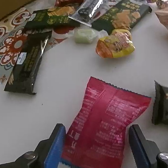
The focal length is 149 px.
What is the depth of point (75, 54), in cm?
16.8
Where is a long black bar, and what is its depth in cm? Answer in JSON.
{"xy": [28, 63], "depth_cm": 15.4}
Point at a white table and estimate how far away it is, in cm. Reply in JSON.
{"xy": [2, 143], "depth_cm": 12.6}
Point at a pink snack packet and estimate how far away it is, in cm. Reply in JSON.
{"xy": [106, 117], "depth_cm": 11.2}
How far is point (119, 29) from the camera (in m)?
0.161
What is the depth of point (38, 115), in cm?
13.8
